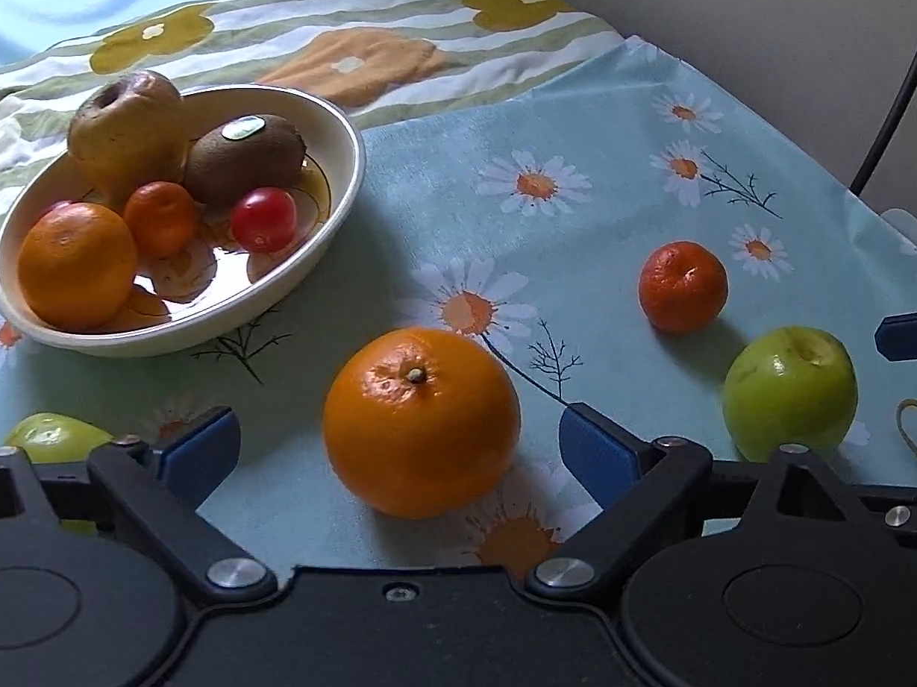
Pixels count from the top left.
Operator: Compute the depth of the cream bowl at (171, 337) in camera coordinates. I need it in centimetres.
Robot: 19.0
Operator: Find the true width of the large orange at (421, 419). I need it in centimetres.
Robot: 5.8
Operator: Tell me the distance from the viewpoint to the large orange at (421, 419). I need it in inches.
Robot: 5.8
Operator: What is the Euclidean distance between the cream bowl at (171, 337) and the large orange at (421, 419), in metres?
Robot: 0.101
